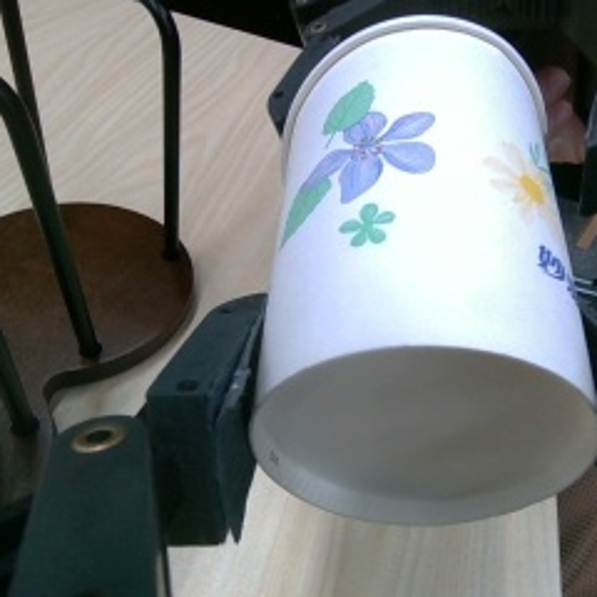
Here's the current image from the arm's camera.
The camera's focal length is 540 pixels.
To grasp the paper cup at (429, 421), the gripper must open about 0.04 metres.
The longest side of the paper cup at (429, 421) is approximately 0.09 metres.
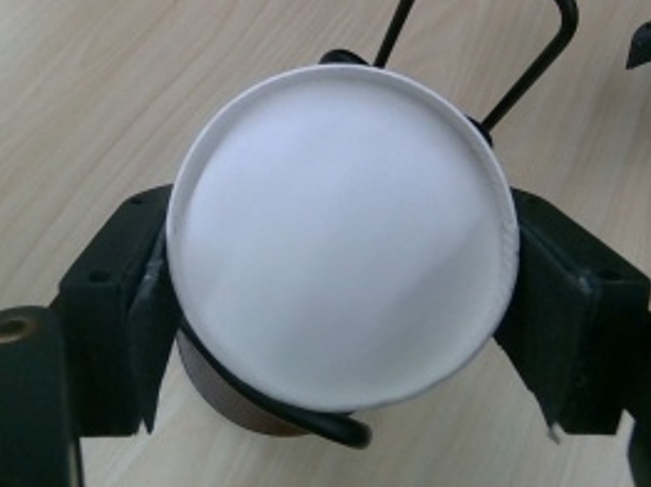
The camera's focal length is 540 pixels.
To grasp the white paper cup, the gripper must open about 0.05 metres.
